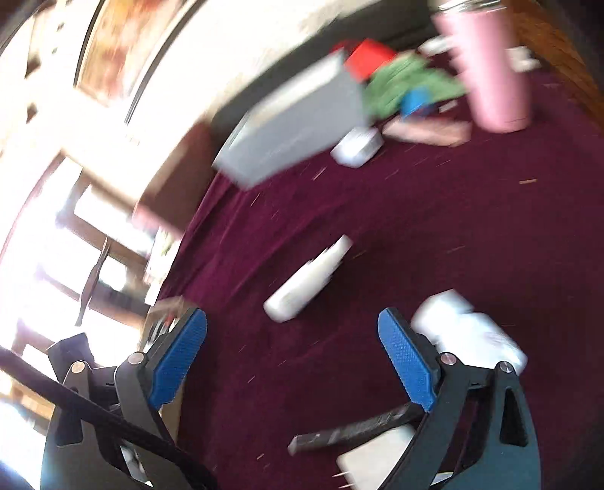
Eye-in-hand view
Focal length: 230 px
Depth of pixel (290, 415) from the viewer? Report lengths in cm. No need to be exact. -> 18 cm
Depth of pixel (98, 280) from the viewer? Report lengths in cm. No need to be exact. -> 76 cm
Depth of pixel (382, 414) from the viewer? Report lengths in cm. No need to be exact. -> 13 cm
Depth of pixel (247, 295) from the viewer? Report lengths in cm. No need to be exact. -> 31 cm
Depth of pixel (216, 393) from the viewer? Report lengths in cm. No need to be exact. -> 25 cm
